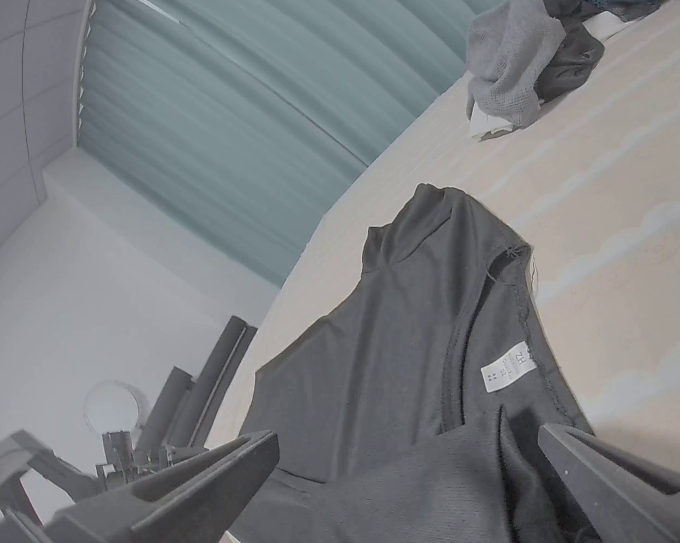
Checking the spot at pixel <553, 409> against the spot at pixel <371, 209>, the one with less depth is the spot at pixel <553, 409>.
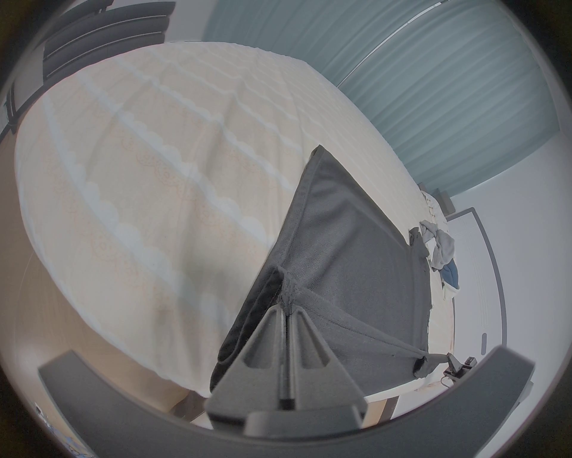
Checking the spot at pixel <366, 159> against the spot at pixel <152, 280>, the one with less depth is the spot at pixel <152, 280>.
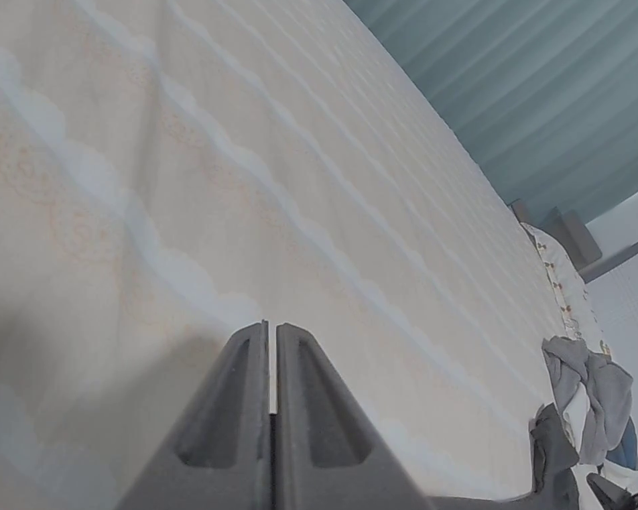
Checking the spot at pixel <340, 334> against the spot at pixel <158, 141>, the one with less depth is the spot at pixel <158, 141>.
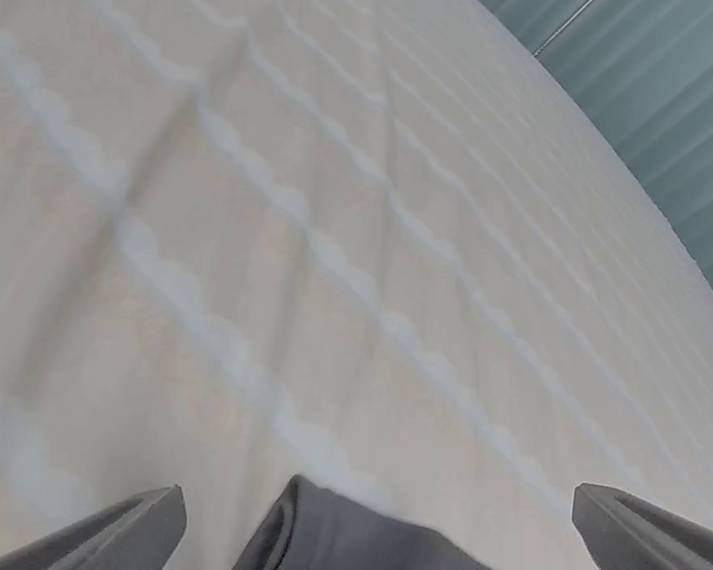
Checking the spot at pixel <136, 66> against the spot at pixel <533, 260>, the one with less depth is the spot at pixel <136, 66>.
